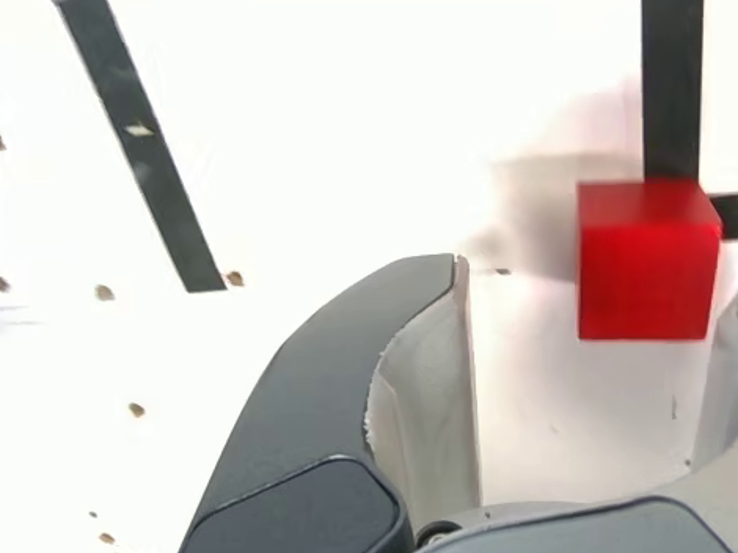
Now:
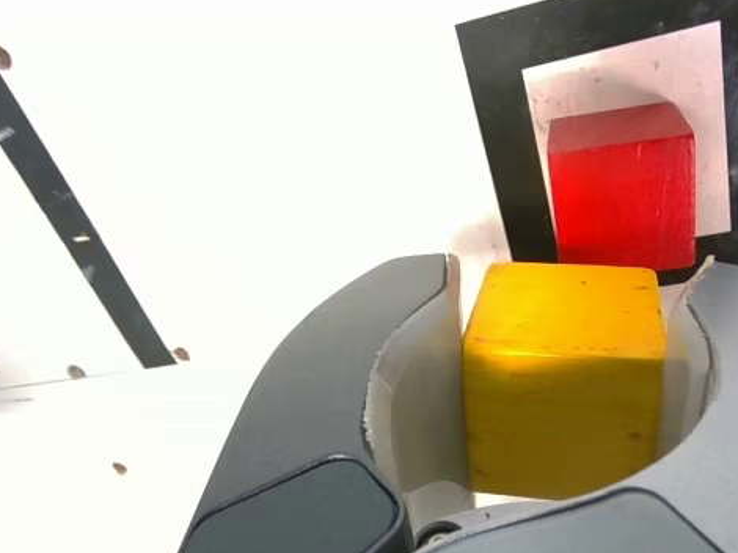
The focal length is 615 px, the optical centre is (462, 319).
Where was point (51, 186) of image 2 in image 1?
[111, 60]
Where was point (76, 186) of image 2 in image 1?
[141, 65]
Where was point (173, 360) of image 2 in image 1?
[224, 285]
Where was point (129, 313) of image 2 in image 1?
[180, 226]
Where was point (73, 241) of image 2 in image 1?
[126, 132]
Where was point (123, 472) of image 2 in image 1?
[140, 414]
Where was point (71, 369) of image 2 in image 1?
[99, 290]
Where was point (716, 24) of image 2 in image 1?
out of view
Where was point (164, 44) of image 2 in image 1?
out of view
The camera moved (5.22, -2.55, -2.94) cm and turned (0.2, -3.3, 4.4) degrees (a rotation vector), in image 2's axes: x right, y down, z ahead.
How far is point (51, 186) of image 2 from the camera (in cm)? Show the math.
In image 1: (111, 60)
Lens distortion: small
Without the rotation = (111, 60) rotated by (-0.2, 3.3, -4.4) degrees = (139, 96)
Parallax in y = 96 − 186 = -90 px
Pixels from centre = 96 − 319 = -223 px
Depth = (focal length × move down − pixels from centre × move ahead) ÷ parallax = (615 × (-2.55) − (-223) × (-2.94)) ÷ (-90) = (-1568.25 − 655.62) ÷ (-90) = -2223.87 ÷ (-90) = 24.7 cm
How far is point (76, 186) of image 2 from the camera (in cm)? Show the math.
In image 1: (141, 65)
Lens distortion: small
Without the rotation = (141, 65) rotated by (-0.2, 3.3, -4.4) degrees = (167, 98)
Parallax in x = 167 − 76 = 91 px
Pixels from centre = 167 − 462 = -295 px
Depth = (focal length × move right − pixels from centre × move ahead) ÷ parallax = (615 × 5.22 − (-295) × (-2.94)) ÷ 91 = (3210.3 − 867.3) ÷ 91 = 2343 ÷ 91 = 25.7 cm
